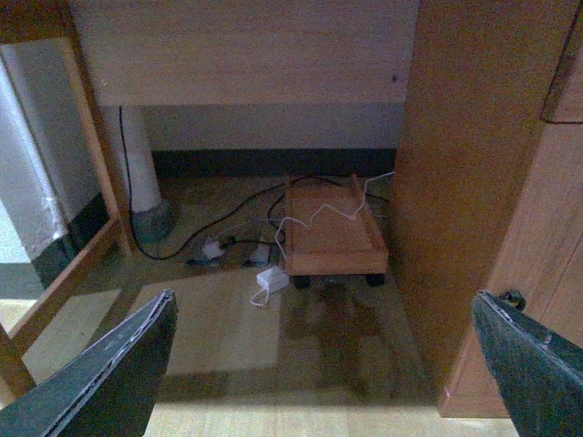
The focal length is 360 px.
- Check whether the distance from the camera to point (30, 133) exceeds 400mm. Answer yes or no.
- yes
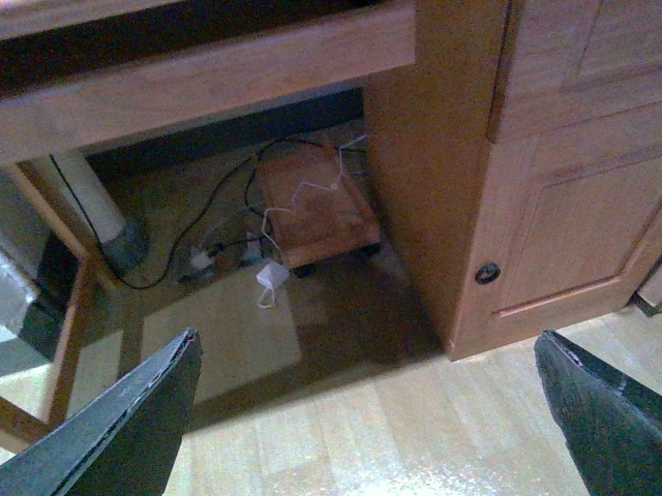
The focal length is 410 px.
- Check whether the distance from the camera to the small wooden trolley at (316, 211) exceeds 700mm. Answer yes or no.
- yes
